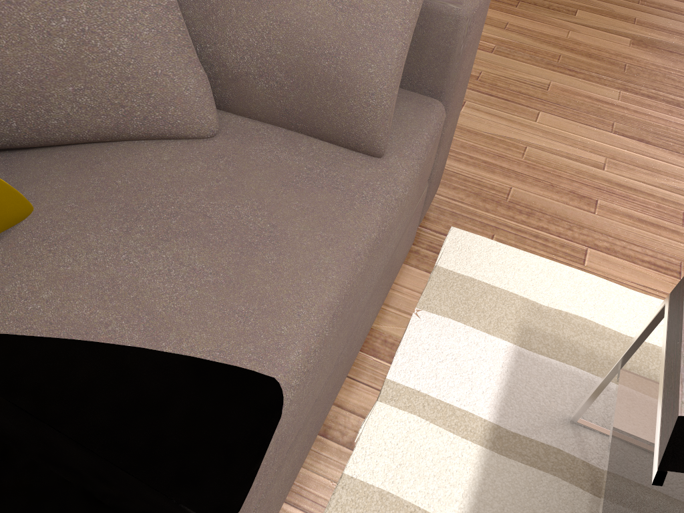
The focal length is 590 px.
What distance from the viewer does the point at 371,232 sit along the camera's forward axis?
3.58ft

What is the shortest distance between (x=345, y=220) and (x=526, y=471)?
2.48 feet

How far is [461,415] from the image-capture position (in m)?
1.45

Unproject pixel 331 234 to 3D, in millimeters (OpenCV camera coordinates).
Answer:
(-18, -39, 1056)

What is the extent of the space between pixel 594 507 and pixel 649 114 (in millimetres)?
1738

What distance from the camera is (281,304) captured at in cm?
95

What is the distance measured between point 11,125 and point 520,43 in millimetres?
2338

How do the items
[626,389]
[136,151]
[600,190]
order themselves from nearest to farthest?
[136,151] < [626,389] < [600,190]

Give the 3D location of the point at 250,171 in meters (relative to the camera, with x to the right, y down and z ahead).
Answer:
(-0.17, -0.16, 1.12)

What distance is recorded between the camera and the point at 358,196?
3.71 ft

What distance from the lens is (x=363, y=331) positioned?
1.41 metres

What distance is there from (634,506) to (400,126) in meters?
0.87

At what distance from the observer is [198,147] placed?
3.75 feet

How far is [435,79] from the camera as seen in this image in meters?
1.39

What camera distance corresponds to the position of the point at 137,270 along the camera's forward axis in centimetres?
95

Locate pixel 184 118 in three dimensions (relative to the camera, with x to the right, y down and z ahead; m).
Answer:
(-0.30, -0.26, 1.12)

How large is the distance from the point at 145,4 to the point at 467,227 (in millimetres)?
1200

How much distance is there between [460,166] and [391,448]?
1095mm

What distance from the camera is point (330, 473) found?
1334mm

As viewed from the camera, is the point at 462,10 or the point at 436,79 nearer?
the point at 462,10

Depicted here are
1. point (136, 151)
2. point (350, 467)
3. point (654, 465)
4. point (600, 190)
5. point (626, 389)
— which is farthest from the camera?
point (600, 190)

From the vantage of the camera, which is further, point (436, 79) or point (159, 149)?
point (436, 79)

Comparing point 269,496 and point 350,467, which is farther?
point 350,467
